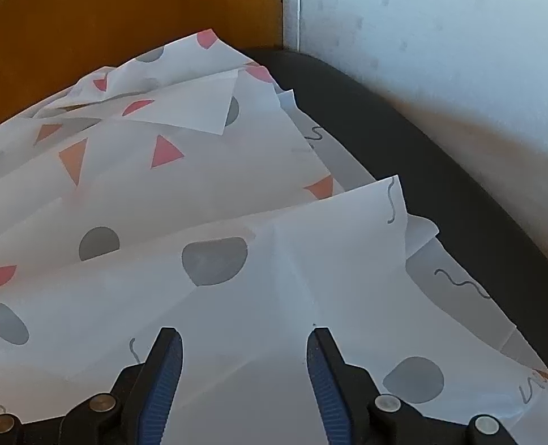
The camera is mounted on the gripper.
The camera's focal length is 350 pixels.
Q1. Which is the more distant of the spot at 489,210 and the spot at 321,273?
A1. spot at 489,210

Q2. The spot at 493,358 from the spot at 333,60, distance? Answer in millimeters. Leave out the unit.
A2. 350

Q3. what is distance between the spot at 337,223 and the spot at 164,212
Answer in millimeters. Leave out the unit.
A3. 123

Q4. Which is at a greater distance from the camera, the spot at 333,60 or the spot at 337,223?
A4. spot at 333,60

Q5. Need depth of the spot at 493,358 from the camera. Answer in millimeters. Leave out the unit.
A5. 163

